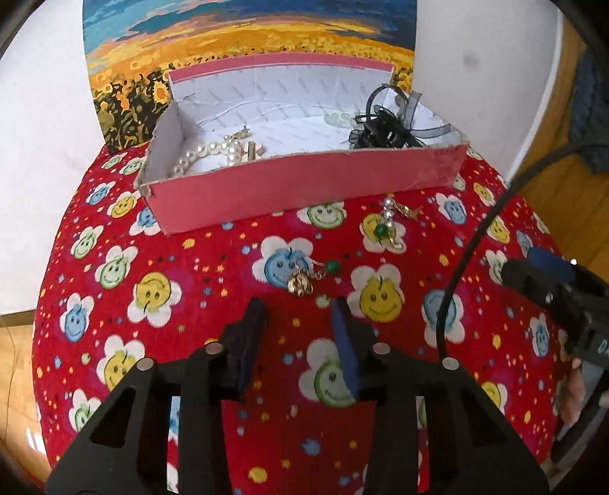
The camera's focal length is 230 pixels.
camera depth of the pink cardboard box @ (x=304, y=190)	16 cm
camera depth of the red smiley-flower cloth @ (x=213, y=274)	14 cm
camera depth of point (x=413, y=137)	18 cm
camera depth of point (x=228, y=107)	24 cm
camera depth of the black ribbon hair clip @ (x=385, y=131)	18 cm
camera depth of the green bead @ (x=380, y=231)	16 cm
